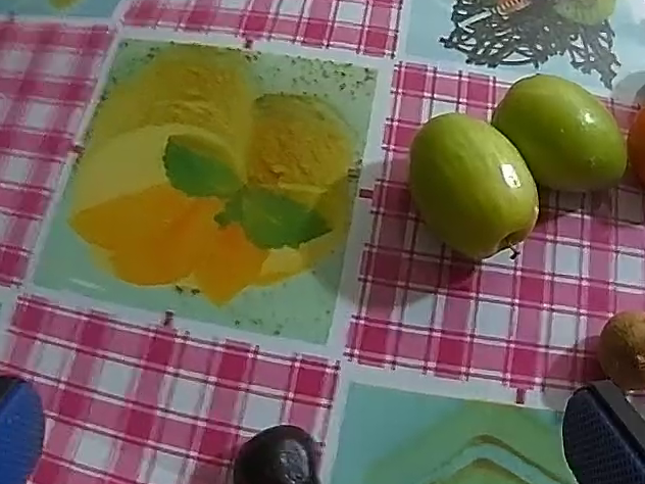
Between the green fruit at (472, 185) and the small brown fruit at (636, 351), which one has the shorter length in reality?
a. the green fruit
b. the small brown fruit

b

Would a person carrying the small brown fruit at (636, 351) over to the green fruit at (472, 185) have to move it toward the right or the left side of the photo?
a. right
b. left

b

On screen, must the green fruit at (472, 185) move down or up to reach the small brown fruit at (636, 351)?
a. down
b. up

a

